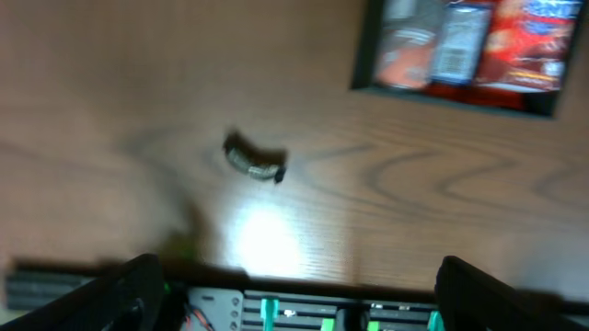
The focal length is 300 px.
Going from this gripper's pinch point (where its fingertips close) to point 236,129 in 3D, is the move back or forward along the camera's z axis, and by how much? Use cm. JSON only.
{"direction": "forward", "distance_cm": 26.9}

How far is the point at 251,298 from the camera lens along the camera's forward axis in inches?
15.71

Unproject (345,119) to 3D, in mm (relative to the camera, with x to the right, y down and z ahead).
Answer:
(60, -57, 367)

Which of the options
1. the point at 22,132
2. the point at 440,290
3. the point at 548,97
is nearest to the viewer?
the point at 440,290

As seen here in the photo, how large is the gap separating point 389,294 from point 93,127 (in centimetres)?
44.7

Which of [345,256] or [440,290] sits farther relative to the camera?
[345,256]

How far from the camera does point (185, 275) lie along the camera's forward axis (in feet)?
1.326

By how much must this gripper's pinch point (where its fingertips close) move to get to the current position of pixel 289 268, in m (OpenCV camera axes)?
(-0.009, 0.106, 0.313)

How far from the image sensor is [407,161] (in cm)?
38.2

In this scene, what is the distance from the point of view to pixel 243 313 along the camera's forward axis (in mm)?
395

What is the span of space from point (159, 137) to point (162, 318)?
0.220 meters

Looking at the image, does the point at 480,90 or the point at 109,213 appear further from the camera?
the point at 109,213

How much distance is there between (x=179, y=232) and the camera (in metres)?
0.390

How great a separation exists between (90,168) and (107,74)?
0.118 m

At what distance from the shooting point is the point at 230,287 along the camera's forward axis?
41.1 cm

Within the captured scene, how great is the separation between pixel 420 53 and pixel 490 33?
74mm

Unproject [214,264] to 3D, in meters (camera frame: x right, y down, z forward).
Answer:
(-0.111, 0.133, 0.402)

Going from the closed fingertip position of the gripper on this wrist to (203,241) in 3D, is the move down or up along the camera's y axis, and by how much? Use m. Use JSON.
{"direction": "down", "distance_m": 0.067}

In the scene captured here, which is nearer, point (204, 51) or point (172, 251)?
point (204, 51)

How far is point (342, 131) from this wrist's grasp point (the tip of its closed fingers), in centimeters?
29.1

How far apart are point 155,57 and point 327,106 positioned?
20.8 centimetres

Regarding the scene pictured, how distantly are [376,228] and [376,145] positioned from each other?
11.3 centimetres

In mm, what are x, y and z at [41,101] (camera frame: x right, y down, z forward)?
(-300, -75, 347)

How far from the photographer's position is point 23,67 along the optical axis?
13.32 inches

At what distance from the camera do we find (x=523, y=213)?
0.406 m

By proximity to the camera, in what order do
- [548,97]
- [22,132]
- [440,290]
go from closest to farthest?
[440,290]
[548,97]
[22,132]

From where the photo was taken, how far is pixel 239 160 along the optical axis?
342 millimetres
